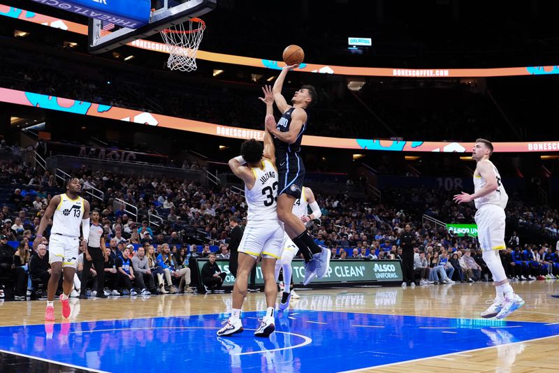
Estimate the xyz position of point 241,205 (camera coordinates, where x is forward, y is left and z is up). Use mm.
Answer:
(24469, 1574, -766)

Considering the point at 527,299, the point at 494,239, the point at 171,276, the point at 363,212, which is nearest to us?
the point at 494,239

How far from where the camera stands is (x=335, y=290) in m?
15.4

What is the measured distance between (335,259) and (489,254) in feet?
32.3

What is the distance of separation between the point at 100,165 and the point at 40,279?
1730 cm

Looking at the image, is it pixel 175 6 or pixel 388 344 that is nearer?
pixel 388 344

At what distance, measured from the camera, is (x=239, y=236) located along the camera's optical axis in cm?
1107

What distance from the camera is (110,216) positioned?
19688 mm

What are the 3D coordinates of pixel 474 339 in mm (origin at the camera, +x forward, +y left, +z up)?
(5844, -1928, -1508)

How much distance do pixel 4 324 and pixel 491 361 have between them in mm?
5549

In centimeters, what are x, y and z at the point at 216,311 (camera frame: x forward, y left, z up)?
(917, 98, -193)

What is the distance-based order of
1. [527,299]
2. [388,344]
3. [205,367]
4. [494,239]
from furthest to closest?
[527,299]
[494,239]
[388,344]
[205,367]

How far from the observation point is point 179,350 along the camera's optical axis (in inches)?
201

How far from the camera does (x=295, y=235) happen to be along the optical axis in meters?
6.69

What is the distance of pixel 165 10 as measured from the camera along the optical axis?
919 cm

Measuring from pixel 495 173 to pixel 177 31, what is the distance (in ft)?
31.8

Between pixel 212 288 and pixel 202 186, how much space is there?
54.8 ft

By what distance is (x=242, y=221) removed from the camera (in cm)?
2189

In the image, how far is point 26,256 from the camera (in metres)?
12.5

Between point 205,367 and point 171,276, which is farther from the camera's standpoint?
point 171,276

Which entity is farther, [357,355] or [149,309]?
[149,309]

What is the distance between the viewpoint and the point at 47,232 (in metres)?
14.7

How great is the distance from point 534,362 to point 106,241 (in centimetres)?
1328
